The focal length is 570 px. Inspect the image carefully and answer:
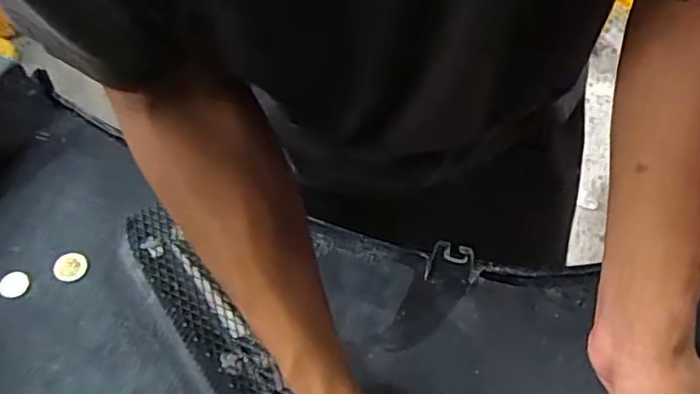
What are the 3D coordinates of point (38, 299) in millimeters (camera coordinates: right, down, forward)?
(-267, 88, 486)

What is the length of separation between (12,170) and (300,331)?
1.138 feet

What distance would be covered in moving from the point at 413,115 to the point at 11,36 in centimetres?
182.6

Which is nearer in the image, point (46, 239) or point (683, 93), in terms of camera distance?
point (683, 93)

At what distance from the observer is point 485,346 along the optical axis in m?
0.494

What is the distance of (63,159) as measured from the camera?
1.811 ft

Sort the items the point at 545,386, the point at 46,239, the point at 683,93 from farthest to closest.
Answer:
1. the point at 46,239
2. the point at 545,386
3. the point at 683,93

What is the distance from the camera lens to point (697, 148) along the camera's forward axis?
1.046 ft

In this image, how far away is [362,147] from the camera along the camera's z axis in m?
0.412

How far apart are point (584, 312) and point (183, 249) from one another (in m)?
0.359

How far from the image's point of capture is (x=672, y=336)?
33.0 centimetres

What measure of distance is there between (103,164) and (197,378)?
23.7 cm

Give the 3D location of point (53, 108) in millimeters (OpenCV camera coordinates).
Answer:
(-299, -90, 572)

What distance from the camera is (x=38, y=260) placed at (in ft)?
1.644

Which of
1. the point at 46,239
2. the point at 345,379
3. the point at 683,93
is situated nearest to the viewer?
the point at 683,93

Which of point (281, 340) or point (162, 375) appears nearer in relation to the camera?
point (281, 340)

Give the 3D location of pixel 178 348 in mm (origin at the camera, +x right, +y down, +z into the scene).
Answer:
(-144, 127, 477)

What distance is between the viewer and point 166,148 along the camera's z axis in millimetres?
323

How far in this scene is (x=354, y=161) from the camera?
44.9cm

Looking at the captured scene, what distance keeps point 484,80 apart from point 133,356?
355 mm

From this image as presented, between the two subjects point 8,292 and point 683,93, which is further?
point 8,292

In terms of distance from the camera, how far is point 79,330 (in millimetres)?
479

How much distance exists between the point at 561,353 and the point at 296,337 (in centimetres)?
24.5
